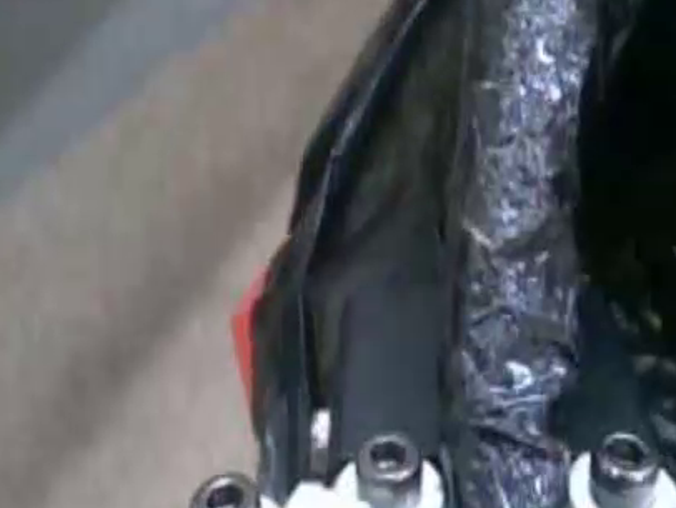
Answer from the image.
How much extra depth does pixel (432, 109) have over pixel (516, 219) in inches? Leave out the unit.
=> 1.4
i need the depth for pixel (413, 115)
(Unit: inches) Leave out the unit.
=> 5.3
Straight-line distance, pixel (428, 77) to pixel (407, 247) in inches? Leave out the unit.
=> 0.9
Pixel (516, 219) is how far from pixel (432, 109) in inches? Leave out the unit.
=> 1.5
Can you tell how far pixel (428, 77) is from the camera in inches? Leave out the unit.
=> 5.3
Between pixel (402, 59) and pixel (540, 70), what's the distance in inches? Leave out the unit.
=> 1.6
